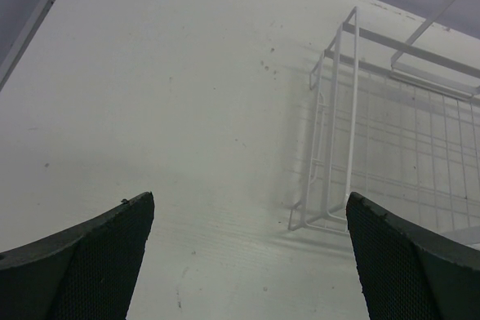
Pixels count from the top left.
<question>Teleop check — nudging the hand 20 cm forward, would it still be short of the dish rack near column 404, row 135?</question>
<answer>Yes.</answer>
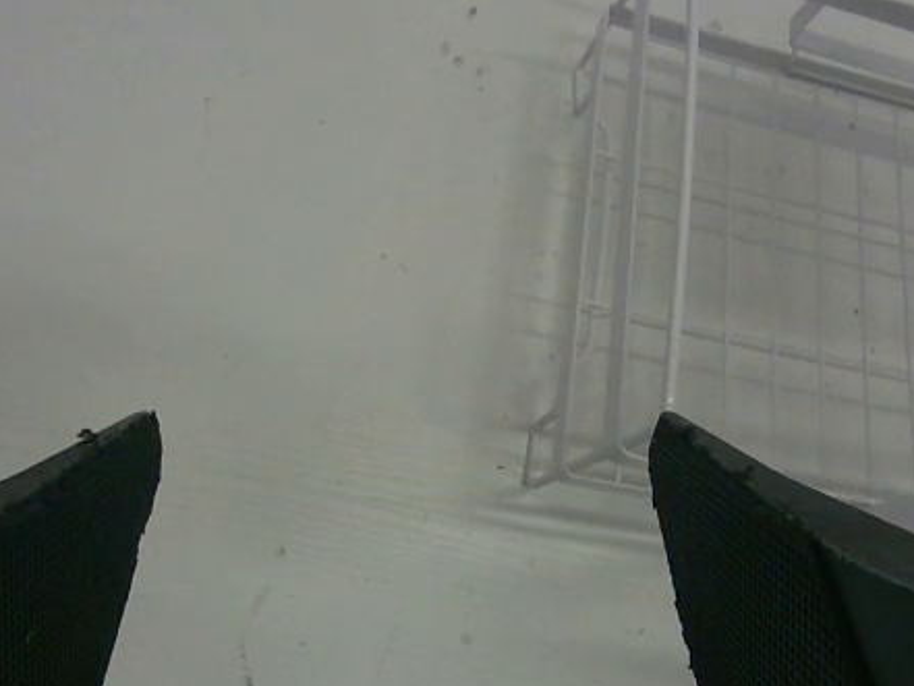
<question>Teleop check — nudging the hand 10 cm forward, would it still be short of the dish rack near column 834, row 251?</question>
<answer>Yes.</answer>
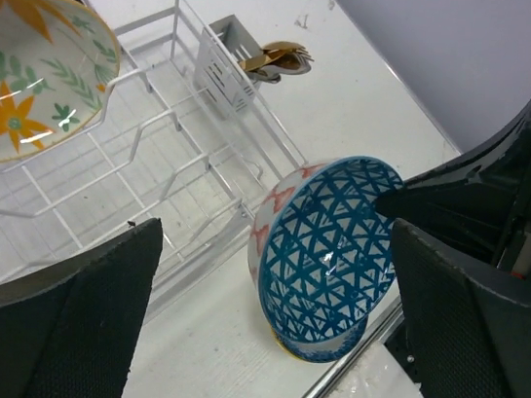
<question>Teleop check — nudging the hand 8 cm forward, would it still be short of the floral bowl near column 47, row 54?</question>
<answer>Yes.</answer>
